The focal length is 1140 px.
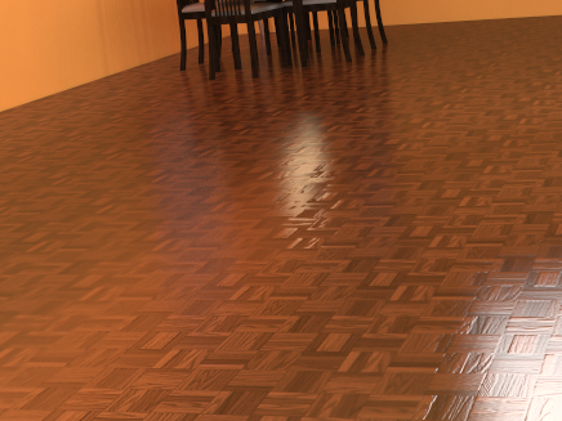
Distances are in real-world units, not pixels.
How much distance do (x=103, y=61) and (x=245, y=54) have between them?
101 centimetres

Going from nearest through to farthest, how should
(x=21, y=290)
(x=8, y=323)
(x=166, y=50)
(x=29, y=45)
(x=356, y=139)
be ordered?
(x=8, y=323) < (x=21, y=290) < (x=356, y=139) < (x=29, y=45) < (x=166, y=50)

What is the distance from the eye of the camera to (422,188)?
3.79m

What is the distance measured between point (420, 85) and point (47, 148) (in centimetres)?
191

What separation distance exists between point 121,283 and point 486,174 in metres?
1.37

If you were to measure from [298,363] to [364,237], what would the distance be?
0.91m

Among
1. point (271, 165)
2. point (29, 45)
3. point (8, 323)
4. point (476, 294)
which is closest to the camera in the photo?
point (476, 294)

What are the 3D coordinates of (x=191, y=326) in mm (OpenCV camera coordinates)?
(-208, 272, 2766)

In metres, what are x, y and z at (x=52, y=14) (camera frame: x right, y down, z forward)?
(-1.36, -1.18, 7.03)

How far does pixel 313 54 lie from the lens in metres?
7.65

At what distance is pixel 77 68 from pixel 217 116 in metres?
1.97

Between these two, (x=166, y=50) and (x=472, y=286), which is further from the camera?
(x=166, y=50)

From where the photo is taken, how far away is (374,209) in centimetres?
360

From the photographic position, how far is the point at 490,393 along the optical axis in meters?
2.18

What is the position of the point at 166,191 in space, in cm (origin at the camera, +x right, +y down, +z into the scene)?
(-40, -7, 418)

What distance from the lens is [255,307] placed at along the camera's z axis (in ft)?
9.32

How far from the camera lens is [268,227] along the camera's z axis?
3542 mm

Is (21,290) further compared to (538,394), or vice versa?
(21,290)

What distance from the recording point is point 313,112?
545cm

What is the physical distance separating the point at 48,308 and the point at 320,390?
994mm

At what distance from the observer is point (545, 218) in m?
3.28

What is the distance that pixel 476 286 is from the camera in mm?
2783

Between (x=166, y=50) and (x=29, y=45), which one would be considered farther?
(x=166, y=50)
